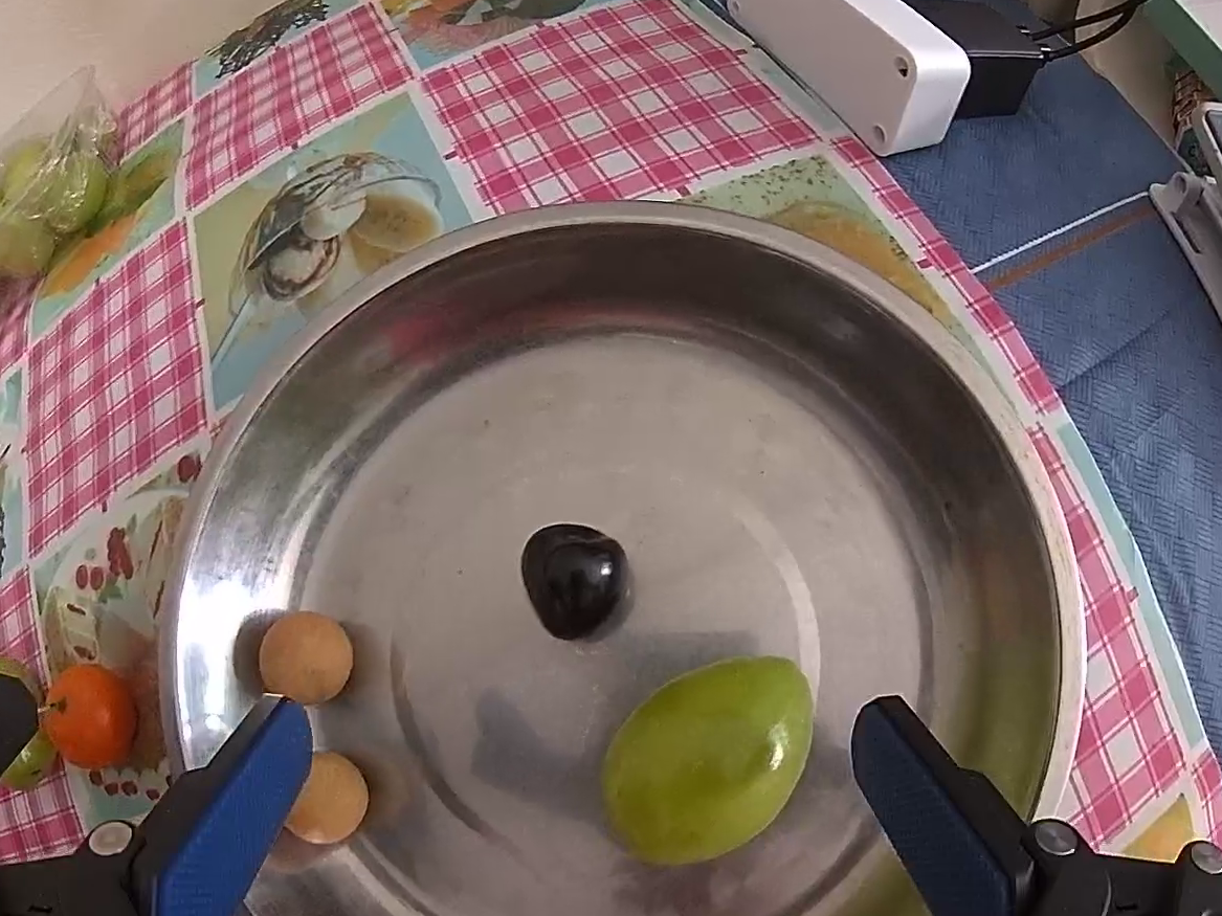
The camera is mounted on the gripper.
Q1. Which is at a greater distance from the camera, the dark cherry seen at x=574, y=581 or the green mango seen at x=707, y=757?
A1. The dark cherry is further away.

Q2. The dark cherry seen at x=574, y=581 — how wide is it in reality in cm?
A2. roughly 2.5 cm

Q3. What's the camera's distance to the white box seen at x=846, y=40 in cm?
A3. Looks like 16.5 cm.

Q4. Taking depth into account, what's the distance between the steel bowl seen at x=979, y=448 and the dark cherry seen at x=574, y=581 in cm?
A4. Best guess: 10.3 cm.

